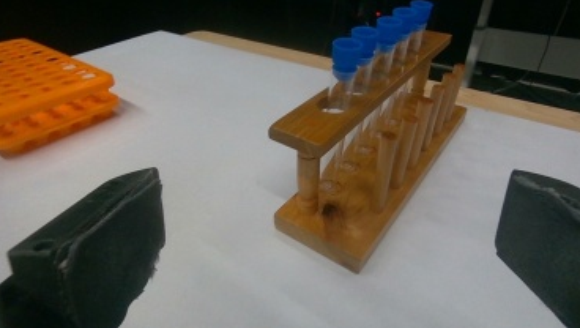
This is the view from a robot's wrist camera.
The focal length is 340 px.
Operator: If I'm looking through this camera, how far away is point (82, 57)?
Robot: 22.1 in.
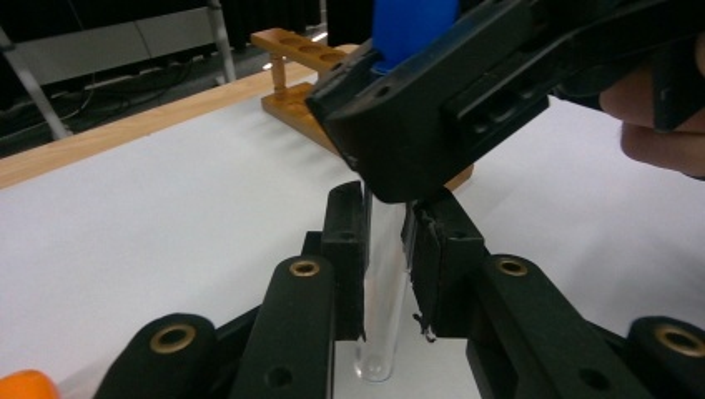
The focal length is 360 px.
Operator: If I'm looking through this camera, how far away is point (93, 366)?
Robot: 8.0 in.
